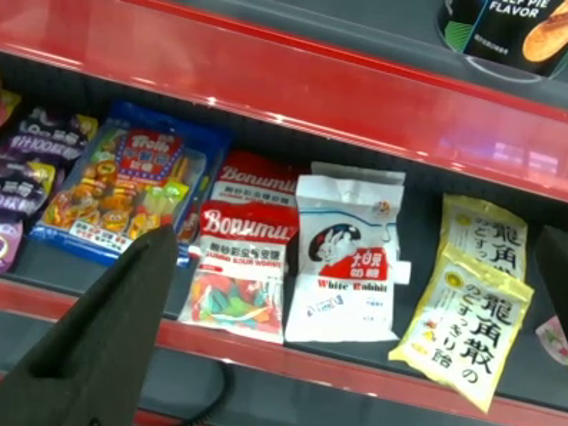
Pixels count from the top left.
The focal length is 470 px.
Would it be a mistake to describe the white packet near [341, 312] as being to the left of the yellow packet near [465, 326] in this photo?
no
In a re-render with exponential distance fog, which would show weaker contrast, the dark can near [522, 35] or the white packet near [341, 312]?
the white packet
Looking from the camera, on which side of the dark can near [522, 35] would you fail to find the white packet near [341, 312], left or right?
right
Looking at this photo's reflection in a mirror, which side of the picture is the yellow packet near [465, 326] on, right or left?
left
